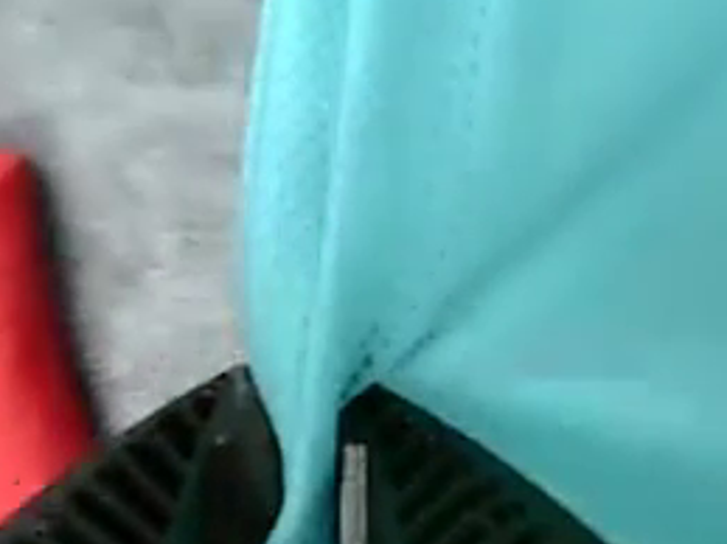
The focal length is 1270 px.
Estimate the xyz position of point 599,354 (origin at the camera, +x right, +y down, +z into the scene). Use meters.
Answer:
(0.027, 0.009, 0.148)

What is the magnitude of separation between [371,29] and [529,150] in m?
0.022

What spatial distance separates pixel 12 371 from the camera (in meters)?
0.147

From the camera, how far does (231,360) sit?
6.26 inches

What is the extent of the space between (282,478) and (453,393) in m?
0.029

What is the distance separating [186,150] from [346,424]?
0.123 feet

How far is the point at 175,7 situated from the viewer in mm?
136

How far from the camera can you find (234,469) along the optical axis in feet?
0.393

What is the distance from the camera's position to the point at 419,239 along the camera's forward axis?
0.140 m

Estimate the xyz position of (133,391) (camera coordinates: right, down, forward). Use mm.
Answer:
(-29, 15, 161)

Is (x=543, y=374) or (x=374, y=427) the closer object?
(x=374, y=427)

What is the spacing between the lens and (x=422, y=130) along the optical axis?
5.26 inches

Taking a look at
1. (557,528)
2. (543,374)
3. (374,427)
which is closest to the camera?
(557,528)

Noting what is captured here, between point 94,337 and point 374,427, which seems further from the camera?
point 94,337

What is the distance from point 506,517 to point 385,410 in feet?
0.079

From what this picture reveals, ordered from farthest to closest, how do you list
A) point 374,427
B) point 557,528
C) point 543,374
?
point 543,374, point 374,427, point 557,528

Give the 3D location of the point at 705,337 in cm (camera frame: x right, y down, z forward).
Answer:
(3.9, 0.7, 14.7)

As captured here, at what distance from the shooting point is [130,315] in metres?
0.155

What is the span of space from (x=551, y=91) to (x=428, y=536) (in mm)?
51

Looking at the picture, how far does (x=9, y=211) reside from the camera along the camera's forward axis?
0.139m

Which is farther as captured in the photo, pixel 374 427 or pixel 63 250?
pixel 63 250

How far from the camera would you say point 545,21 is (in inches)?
5.10
